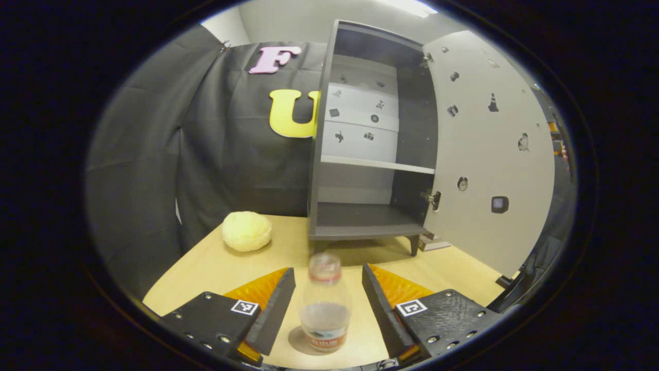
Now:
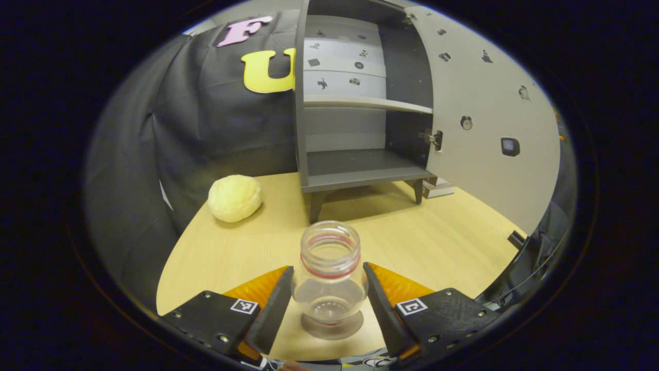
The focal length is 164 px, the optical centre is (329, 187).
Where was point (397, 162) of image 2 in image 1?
[398, 218]
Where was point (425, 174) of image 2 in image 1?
[421, 231]
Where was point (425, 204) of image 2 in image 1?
[419, 256]
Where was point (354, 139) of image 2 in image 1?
[363, 193]
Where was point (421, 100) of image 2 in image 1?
[426, 160]
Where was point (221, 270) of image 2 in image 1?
[223, 289]
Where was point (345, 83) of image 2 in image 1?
[360, 137]
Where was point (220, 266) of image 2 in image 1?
[222, 286]
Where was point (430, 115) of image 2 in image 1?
[432, 176]
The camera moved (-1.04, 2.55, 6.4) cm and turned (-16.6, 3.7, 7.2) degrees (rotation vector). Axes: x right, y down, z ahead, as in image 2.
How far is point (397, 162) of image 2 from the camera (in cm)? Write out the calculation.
Match in image 1: (398, 218)
Lens distortion: too large to triangulate
Depth by eye ≈ 46.8 cm
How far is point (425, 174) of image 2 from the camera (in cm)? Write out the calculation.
Match in image 1: (421, 231)
Lens distortion: too large to triangulate
Depth by eye ≈ 40.0 cm
